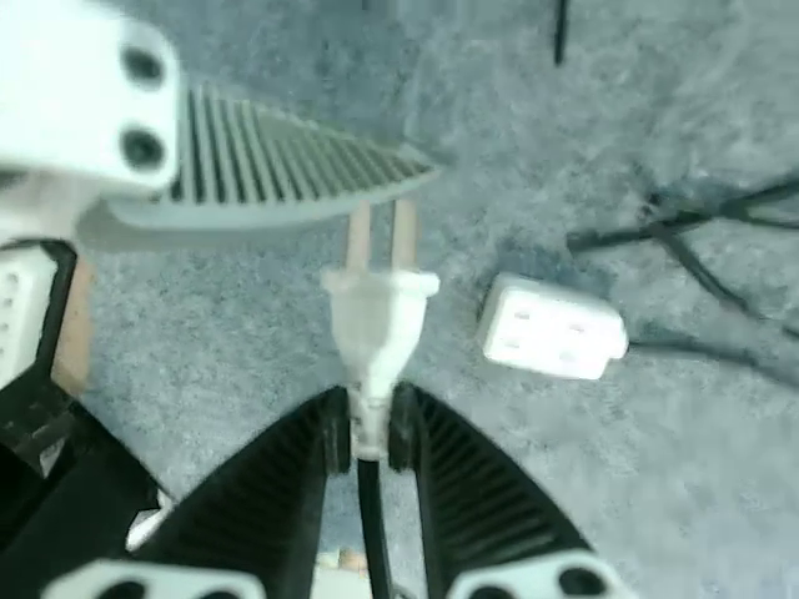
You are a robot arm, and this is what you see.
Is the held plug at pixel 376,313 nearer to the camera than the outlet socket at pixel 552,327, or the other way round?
The held plug is in front.
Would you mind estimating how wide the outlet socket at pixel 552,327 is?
About 33 millimetres across.
